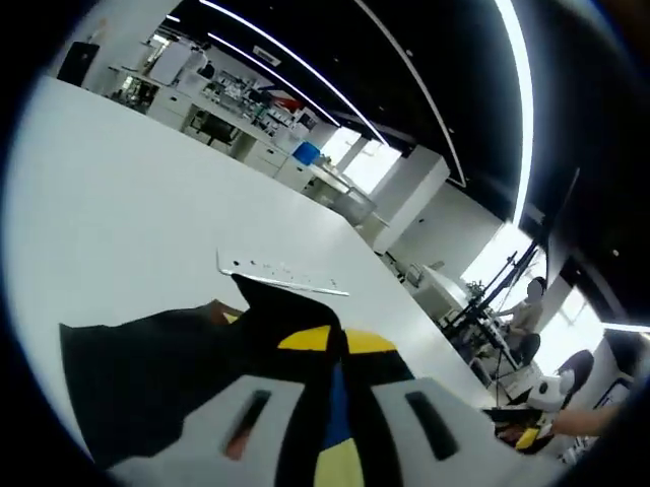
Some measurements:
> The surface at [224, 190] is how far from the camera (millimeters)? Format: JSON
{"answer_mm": 465}
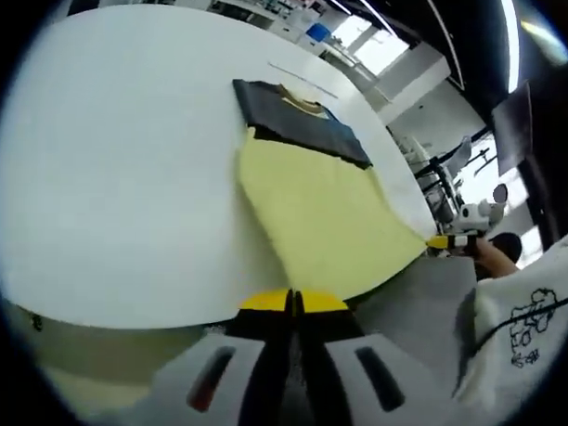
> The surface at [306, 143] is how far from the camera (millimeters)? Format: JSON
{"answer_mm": 316}
